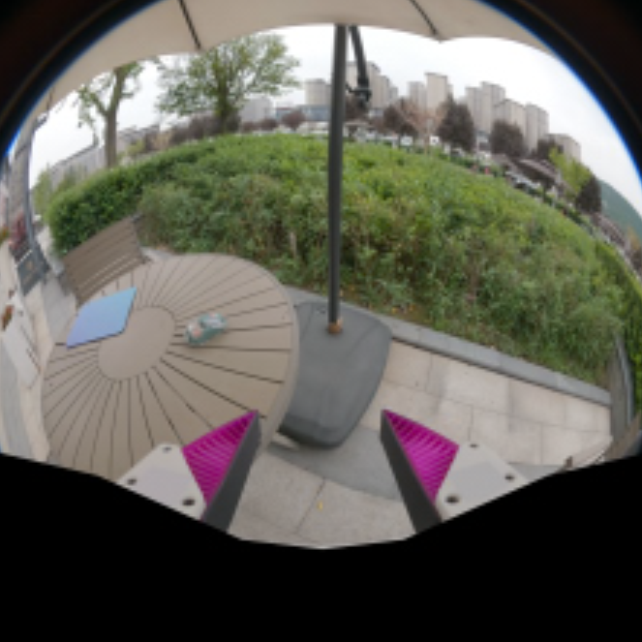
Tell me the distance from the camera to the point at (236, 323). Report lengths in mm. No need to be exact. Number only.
529
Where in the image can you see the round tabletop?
(158, 387)
